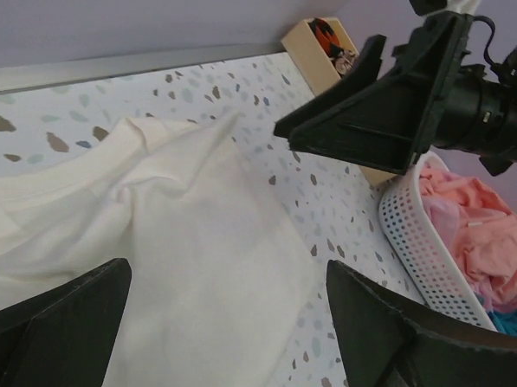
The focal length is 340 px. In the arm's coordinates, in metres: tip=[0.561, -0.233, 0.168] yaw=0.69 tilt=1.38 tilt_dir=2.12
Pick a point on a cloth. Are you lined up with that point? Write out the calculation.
Cloth: pixel (165, 196)
Where the gripper would land if it went straight down: (112, 318)
Error right in the picture: about 0.025 m
Error up in the picture: about 0.110 m
Picture right, in the arm's axes = (cos(yaw), sin(yaw)) = (cos(0.69), sin(0.69)) = (0.771, 0.637)
Picture up, in the arm's axes = (-sin(yaw), cos(yaw)) = (-0.637, 0.771)
Move = error right * picture right + error up * picture up = 0.025 * (0.771, 0.637) + 0.110 * (-0.637, 0.771) = (-0.051, 0.101) m
New position = tip + move = (0.561, -0.233) + (-0.051, 0.101) = (0.510, -0.132) m
Distance to move = sqrt((-0.051)^2 + 0.101^2) = 0.113 m
Lined up (within 0.02 m)? 0.113 >= 0.02, so no
